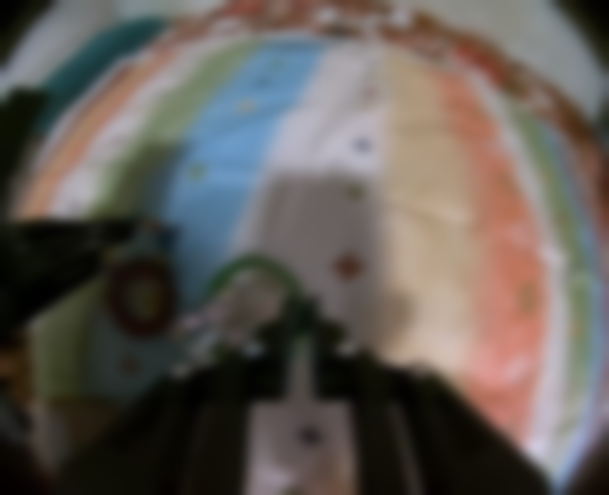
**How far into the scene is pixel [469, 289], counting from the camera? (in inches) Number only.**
5.8

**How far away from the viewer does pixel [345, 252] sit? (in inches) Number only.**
6.2

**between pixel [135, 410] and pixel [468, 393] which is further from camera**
pixel [468, 393]

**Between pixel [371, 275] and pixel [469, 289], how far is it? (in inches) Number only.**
3.3

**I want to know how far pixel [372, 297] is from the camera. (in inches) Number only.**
5.8

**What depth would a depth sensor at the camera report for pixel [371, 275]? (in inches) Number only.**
6.0

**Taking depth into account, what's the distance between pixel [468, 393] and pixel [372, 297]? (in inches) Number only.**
4.5

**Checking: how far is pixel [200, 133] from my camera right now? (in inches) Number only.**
8.5

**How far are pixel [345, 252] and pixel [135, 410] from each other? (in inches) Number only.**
5.8

